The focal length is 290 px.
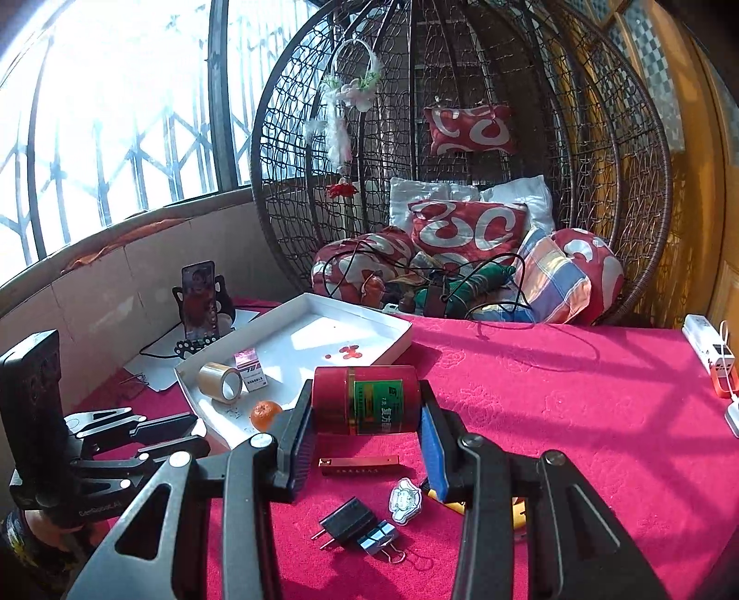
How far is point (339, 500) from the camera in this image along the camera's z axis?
8.92 inches

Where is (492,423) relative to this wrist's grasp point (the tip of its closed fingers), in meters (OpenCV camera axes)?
(0.140, 0.089, 0.150)

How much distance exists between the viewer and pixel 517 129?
72.2 cm

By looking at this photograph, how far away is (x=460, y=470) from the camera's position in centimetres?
6.7

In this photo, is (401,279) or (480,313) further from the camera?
(401,279)

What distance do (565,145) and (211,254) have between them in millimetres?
1101

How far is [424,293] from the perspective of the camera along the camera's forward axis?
56.5 centimetres

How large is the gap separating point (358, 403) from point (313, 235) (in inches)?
28.65

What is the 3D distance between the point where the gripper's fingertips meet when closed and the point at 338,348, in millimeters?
326

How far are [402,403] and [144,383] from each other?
1.696ft

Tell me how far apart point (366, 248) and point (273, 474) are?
64.3cm

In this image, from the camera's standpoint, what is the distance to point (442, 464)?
6.8 cm

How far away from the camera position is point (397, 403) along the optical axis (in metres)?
0.100

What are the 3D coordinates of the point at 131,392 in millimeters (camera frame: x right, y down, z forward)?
(-425, 146, 368)

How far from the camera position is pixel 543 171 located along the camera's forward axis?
2.432ft

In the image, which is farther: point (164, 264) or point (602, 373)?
point (164, 264)

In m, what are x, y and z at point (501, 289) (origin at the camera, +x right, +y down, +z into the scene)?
(0.335, -0.056, 0.653)

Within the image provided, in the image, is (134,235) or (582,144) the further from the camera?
(582,144)

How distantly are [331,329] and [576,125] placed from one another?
942 millimetres

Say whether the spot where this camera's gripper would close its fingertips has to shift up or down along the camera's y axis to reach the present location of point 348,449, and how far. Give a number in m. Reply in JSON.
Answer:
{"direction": "down", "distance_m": 0.112}

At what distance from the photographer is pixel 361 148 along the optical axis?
0.856 metres

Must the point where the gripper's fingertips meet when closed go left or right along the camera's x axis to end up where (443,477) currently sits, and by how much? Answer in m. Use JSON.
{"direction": "right", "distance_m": 0.019}

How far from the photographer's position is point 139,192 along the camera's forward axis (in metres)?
0.587

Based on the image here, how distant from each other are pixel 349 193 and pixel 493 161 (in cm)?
57.2

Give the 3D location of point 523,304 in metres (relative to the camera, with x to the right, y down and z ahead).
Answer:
(0.324, -0.014, 0.525)

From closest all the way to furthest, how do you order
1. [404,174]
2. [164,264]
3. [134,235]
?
[134,235] → [164,264] → [404,174]

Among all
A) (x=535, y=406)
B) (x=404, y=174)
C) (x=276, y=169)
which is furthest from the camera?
(x=404, y=174)
